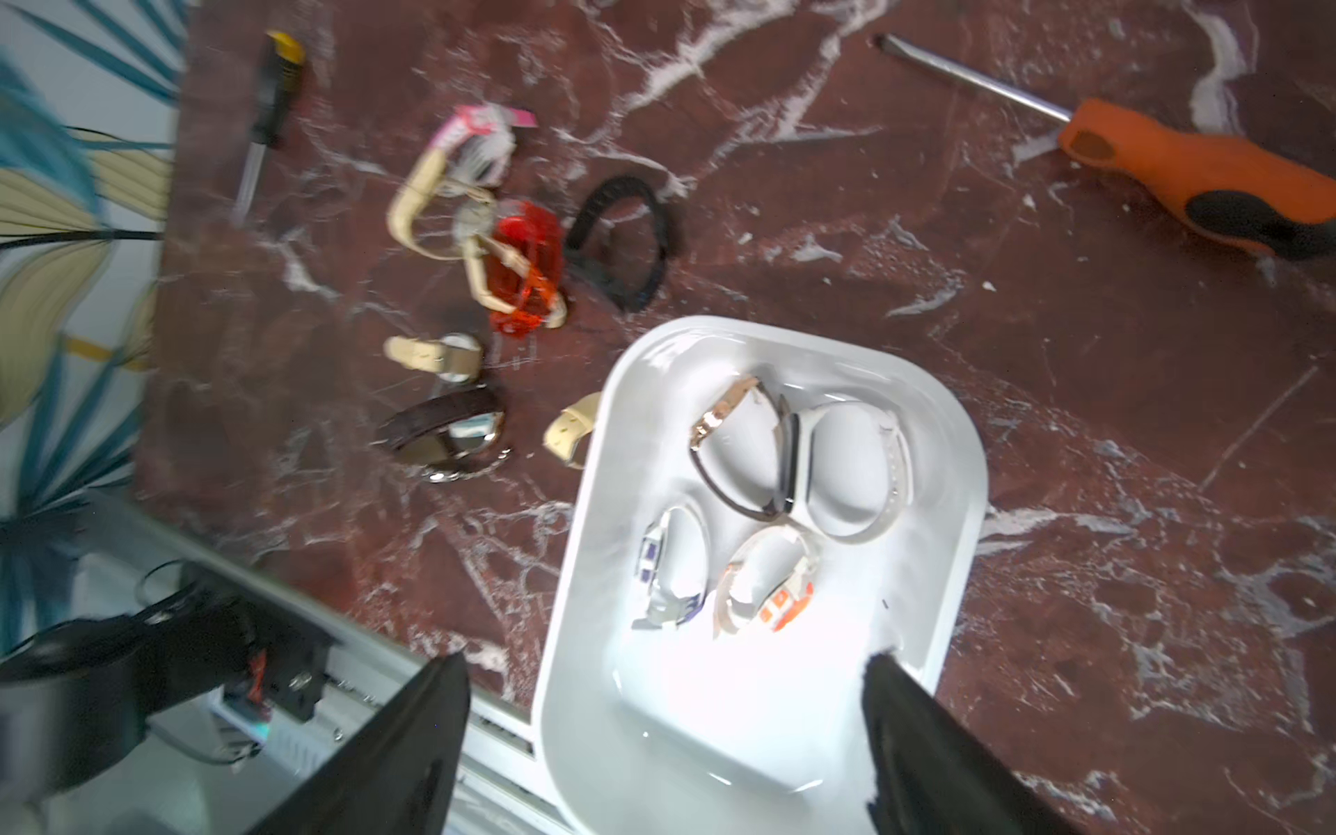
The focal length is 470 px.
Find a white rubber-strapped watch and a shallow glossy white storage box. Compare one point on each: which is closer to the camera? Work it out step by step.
White rubber-strapped watch: pixel (888, 424), depth ≈ 23.3 cm
Shallow glossy white storage box: pixel (693, 735), depth ≈ 27.6 cm
Depths: 23.3 < 27.6
Closer: white rubber-strapped watch
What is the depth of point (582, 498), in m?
0.231
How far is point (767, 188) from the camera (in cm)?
26.9
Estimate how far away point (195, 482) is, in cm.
45.8
